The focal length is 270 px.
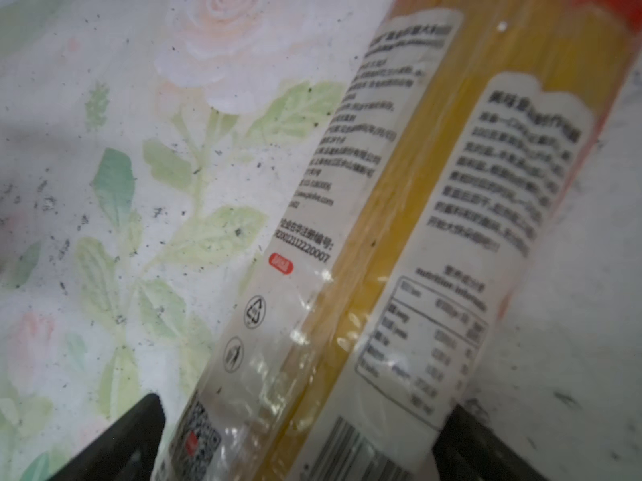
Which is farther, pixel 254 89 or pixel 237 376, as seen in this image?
pixel 254 89

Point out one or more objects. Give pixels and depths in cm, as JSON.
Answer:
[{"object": "bag", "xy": [396, 208], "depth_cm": 8.9}]

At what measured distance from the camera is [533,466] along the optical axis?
0.092 m

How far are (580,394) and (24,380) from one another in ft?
0.867

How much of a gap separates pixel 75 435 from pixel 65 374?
0.031 m

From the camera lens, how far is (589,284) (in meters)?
0.101

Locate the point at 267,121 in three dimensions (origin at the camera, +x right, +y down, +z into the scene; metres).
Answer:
(-0.029, -0.058, 0.141)

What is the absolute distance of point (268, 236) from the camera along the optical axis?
12.7 cm

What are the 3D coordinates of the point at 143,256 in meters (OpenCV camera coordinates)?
(-0.098, 0.008, 0.139)

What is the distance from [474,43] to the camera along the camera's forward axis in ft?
0.308

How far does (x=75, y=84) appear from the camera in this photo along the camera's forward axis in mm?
181

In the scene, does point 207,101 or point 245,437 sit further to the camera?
point 207,101

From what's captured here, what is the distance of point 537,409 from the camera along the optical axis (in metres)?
0.095

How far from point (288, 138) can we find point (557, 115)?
98 mm

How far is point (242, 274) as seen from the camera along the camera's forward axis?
126 millimetres

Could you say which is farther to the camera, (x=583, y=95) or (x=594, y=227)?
(x=594, y=227)

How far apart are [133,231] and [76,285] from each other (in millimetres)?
47

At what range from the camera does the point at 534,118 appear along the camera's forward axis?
0.085m
